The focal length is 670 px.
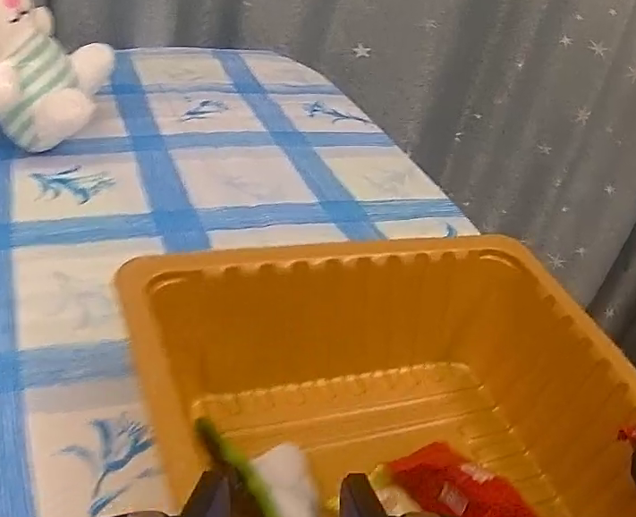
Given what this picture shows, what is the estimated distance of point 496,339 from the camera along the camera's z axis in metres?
0.342

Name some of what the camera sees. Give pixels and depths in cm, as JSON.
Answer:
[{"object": "orange plastic tray", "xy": [342, 295], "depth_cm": 30.9}]

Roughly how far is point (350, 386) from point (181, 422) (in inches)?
5.21

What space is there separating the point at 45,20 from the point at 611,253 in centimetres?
99.6

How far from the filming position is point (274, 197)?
1.482 ft

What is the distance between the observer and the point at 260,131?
1.756ft

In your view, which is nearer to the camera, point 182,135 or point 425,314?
point 425,314

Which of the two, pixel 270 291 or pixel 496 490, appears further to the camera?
pixel 270 291

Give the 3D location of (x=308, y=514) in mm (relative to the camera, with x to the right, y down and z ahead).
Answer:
(-3, 89, 220)

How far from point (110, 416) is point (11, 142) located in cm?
26.9

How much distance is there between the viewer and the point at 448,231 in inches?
18.16

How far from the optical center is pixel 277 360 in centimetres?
30.7

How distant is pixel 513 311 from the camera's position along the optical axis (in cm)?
33.4

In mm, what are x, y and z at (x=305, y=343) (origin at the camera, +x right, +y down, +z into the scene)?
(-6, 40, 310)

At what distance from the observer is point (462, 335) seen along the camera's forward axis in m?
0.349

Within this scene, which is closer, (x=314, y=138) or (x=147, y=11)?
(x=314, y=138)

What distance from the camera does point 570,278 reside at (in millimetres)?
1155

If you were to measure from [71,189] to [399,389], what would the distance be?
0.805ft
